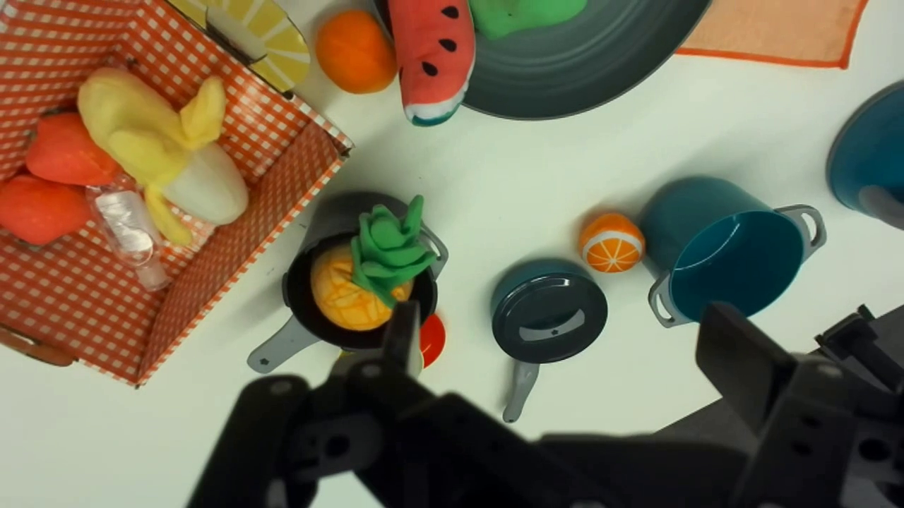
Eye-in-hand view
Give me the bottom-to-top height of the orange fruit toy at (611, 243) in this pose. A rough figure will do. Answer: Its top is 0.04 m up.
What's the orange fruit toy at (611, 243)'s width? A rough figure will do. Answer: Around 0.05 m across.
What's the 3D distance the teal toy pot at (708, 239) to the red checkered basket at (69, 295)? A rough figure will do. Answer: About 0.55 m apart.
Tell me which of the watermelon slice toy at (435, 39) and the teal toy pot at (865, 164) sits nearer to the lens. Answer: the watermelon slice toy
